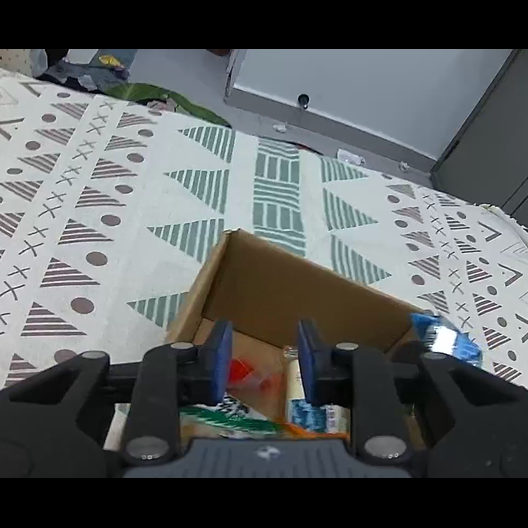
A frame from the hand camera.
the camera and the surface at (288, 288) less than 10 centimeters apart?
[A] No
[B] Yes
[A] No
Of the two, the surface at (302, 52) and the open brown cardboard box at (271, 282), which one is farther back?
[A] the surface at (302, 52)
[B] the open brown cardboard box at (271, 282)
[A] the surface at (302, 52)
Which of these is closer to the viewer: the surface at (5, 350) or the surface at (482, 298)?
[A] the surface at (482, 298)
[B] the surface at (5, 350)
[B] the surface at (5, 350)
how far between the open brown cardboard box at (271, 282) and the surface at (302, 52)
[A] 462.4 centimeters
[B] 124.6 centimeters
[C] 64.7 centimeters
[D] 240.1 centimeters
[B] 124.6 centimeters
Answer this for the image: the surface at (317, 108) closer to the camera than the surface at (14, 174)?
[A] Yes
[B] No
[B] No
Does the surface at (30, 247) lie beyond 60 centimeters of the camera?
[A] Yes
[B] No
[B] No
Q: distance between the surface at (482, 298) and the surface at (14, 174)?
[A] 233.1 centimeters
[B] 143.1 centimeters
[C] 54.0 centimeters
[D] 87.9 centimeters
[C] 54.0 centimeters
